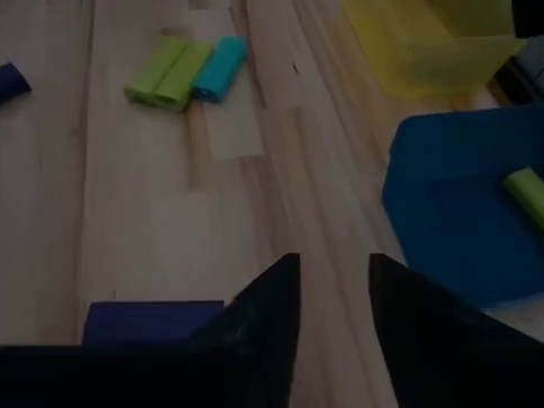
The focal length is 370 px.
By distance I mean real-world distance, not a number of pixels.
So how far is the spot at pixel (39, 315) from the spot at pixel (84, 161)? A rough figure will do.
12 cm.

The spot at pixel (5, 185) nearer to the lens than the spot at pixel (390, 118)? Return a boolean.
True

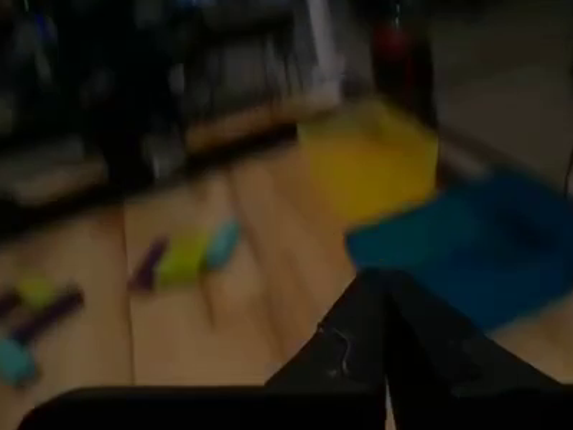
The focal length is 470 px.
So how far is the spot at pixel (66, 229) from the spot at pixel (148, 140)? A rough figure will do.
19 cm.

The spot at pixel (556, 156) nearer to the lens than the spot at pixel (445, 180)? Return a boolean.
False

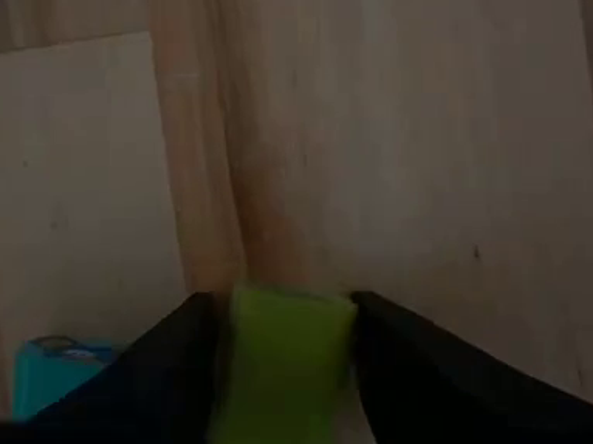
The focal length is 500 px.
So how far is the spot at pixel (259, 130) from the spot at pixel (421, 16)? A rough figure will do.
4 cm.

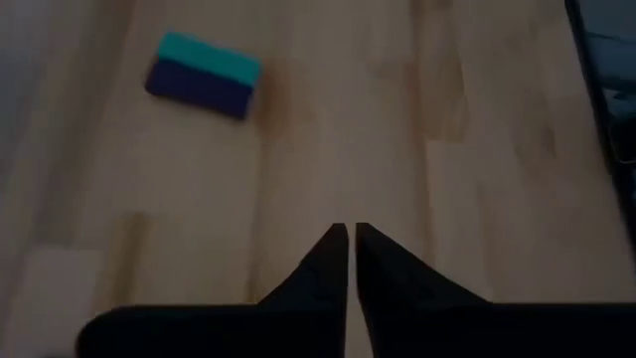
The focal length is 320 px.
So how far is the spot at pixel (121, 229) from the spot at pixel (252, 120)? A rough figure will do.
12 cm.

